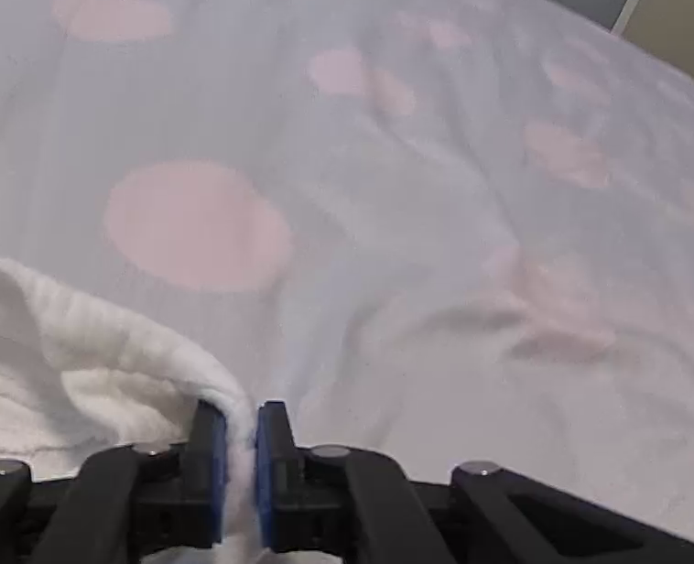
The estimated depth of the spot at pixel (313, 483) from the camera is 10.0 centimeters.
The estimated depth of the spot at pixel (682, 349) from the camera is 31.3 centimeters.
The estimated depth of the spot at pixel (471, 368) from the camera is 24.2 centimeters.
The estimated depth of the spot at pixel (282, 349) from the camera is 21.4 centimeters.
The estimated depth of the spot at pixel (341, 121) from the camera is 34.2 centimeters.
The estimated depth of the spot at pixel (612, 468) from the camera is 23.3 centimeters.
